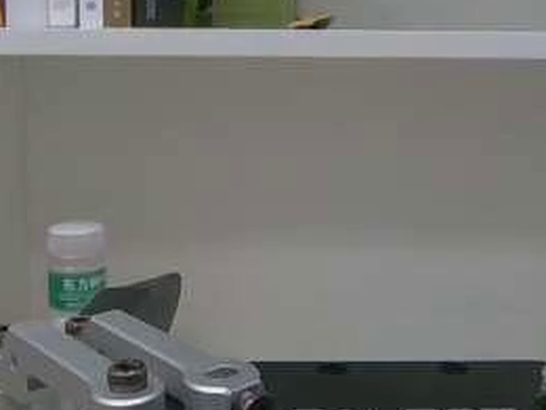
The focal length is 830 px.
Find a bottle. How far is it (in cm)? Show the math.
Location: (74, 244)
Edge pixels: (50, 271), (106, 269)
Apparent span = √((106 − 50)² + (271 − 269)²) = 56 px
Real span ≈ 3.9 cm
Depth = focal length × real span ÷ apparent span = 830 × 3.9 ÷ 56 = 57.8 cm
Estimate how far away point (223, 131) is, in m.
0.794
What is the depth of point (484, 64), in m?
0.745
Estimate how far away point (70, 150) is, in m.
0.785
